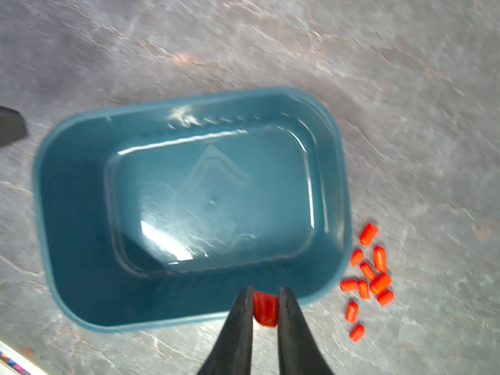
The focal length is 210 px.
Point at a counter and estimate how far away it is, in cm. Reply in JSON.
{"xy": [449, 129], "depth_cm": 23.8}
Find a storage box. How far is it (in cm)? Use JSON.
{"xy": [92, 211], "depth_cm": 20.4}
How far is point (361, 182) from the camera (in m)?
0.236
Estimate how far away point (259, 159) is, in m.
0.229
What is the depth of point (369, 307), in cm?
23.9
